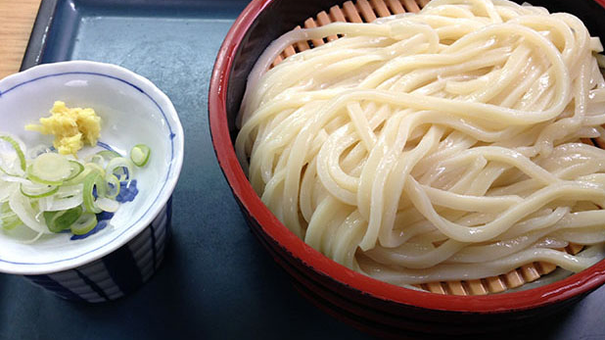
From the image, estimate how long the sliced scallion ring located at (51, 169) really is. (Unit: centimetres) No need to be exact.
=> About 2 centimetres.
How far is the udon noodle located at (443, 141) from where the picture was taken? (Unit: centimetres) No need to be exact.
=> About 33 centimetres.
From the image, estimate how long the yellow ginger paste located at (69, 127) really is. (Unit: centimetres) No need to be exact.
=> About 3 centimetres.
